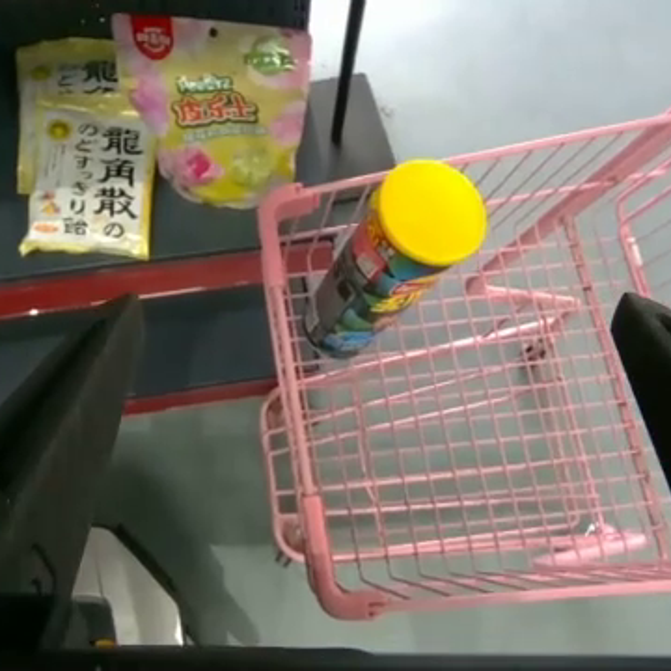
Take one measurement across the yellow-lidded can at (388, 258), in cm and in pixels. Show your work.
True size ≈ 6.0 cm
Edges: (358, 223), (420, 295)
Size in the image = √((420 − 358)² + (295 − 223)²) = 95 px
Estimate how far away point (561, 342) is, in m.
1.168
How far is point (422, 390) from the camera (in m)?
1.098
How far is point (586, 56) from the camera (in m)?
1.478
